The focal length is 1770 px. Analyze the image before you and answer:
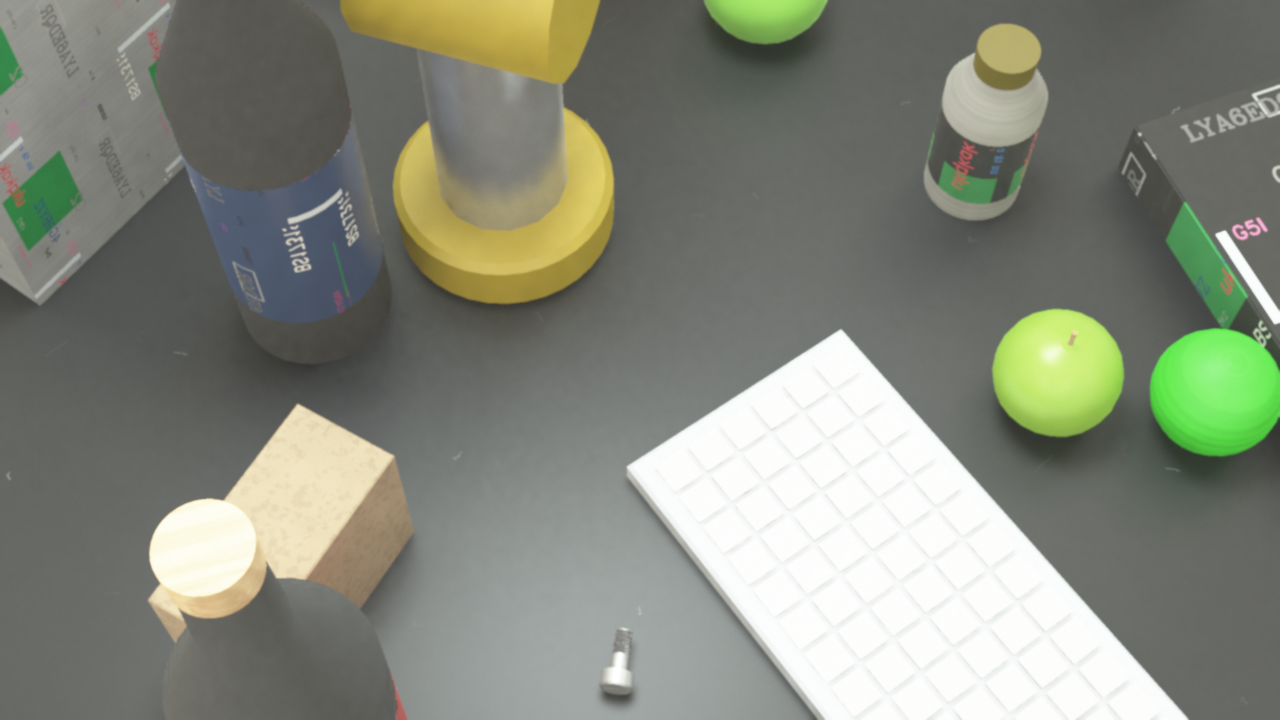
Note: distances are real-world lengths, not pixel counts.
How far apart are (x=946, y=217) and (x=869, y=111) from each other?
78 mm

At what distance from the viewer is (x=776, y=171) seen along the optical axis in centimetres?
94.0

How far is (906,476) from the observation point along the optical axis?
2.746 feet

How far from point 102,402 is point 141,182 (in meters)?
0.121

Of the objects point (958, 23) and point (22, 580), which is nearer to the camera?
point (22, 580)

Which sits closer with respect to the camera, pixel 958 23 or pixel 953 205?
pixel 953 205

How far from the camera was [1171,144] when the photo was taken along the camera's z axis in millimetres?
905

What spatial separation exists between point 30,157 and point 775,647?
41.3cm

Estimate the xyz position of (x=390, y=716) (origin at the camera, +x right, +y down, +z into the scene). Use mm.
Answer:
(-88, 126, 625)

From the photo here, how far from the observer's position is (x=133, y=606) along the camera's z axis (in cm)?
81.9

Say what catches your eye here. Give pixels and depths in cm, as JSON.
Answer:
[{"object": "bottle", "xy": [987, 125], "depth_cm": 85.8}]

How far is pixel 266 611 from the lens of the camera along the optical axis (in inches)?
20.97

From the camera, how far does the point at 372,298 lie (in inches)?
34.06

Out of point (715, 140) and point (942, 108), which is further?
point (715, 140)

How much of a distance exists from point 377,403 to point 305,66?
0.208m

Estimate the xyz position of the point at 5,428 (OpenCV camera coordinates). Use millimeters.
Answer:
(-309, 33, 864)

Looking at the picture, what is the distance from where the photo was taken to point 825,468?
2.741 ft

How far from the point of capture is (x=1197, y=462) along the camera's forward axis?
2.810 feet
